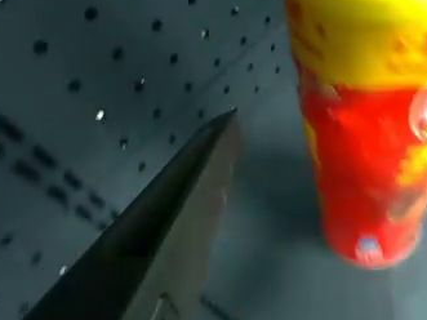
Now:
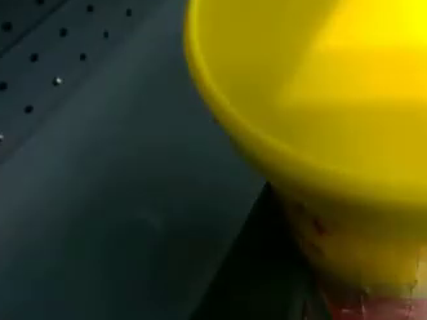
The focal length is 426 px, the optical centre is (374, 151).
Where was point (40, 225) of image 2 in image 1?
[245, 215]
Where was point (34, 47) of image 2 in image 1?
[255, 60]
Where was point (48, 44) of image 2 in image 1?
[263, 58]
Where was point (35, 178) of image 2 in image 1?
[240, 173]
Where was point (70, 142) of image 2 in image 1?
[268, 145]
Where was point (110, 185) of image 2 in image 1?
[302, 189]
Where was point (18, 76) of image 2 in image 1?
[240, 84]
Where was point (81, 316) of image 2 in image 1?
[279, 304]
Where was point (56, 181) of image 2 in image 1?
[256, 178]
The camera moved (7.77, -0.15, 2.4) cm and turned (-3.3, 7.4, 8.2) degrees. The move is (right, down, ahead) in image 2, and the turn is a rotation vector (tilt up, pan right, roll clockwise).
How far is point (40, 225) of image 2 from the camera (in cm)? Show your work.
In image 1: (245, 215)
Lens distortion: small
Corrected for the turn = (245, 215) rotated by (3.3, -7.4, -8.2) degrees = (193, 215)
Disparity in x = 193 − 40 = 153 px
Pixels from centre = 193 − 374 = -181 px
Depth = (focal length × move right − pixels from centre × move ahead) / disparity = (426 × 7.77 − (-181) × 2.4) / 153 = (3310.02 − (-434.4)) / 153 = 3744.42 / 153 = 24.5 cm
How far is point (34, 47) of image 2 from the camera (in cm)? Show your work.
In image 1: (255, 60)
Lens distortion: too large to triangulate
Depth by eye ≈ 26.0 cm
